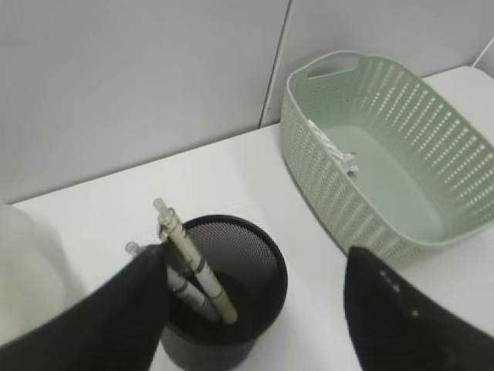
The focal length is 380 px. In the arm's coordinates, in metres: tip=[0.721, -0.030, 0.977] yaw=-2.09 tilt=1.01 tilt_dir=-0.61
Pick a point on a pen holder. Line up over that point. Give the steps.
Pen holder: at (258, 267)
Where the gripper would land: (222, 349)
Offset right in the image ≈ 0.024 m
Offset up in the image ≈ 0.059 m
Image right, in the arm's axes = (cos(yaw), sin(yaw)) = (cos(-2.09), sin(-2.09)) = (-0.496, -0.868)
Image up, in the arm's axes = (-sin(yaw), cos(yaw)) = (0.868, -0.496)
Move = offset right × image right + offset up × image up = 0.024 × (-0.496, -0.868) + 0.059 × (0.868, -0.496) = (0.039, -0.050) m
New position = tip + move = (0.721, -0.030) + (0.039, -0.050) = (0.760, -0.080) m
Distance to move = √(0.039² + (-0.050)²) = 0.063 m
Already lined up (within 0.02 m)? 0.063 ≥ 0.02, so no
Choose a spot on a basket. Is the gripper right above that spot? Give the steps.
Basket: at (386, 171)
Where the gripper would land: (222, 349)
Offset right in the image ≈ 0.182 m
Offset up in the image ≈ 0.212 m
Image right, in the arm's axes = (cos(yaw), sin(yaw)) = (cos(-2.09), sin(-2.09)) = (-0.496, -0.868)
Image up, in the arm's axes = (-sin(yaw), cos(yaw)) = (0.868, -0.496)
Move = offset right × image right + offset up × image up = 0.182 × (-0.496, -0.868) + 0.212 × (0.868, -0.496) = (0.094, -0.263) m
New position = tip + move = (0.721, -0.030) + (0.094, -0.263) = (0.815, -0.293) m
Distance to move = √(0.094² + (-0.263)²) = 0.279 m
Lined up (within 0.02 m)? 0.279 ≥ 0.02, so no
